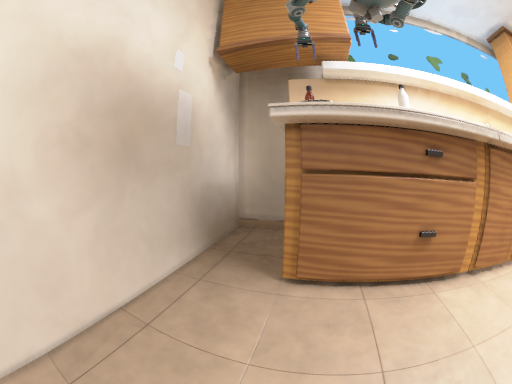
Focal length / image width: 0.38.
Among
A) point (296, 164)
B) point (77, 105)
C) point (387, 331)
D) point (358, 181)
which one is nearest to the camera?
point (77, 105)

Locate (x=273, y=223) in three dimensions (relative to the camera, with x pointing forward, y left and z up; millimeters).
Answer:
(2001, -182, -328)

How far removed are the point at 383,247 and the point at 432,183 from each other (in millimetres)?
424

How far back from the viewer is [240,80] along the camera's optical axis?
198.2cm

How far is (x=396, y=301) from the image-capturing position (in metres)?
0.68

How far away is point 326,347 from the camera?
1.678 ft

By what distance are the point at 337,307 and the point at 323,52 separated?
1744mm

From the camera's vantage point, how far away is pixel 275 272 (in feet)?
3.67

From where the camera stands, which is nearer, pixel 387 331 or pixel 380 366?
pixel 380 366

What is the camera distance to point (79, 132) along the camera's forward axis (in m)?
0.50

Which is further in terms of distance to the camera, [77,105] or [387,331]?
[387,331]

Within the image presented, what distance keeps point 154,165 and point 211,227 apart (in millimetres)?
779

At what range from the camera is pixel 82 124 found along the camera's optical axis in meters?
0.50

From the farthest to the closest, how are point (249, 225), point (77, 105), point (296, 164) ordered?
point (249, 225) → point (296, 164) → point (77, 105)

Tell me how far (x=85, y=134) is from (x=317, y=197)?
1047 mm

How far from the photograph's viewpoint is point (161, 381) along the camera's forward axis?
13.39 inches

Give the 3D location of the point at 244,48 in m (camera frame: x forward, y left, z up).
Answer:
(1.230, 0.090, 1.119)

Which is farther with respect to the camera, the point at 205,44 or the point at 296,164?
the point at 205,44

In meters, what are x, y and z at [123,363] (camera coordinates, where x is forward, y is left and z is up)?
(0.360, 0.447, -0.579)

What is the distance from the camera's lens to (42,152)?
0.35m

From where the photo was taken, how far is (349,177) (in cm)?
83.4

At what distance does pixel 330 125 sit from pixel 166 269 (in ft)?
3.90

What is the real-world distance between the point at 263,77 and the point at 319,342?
228.4 centimetres
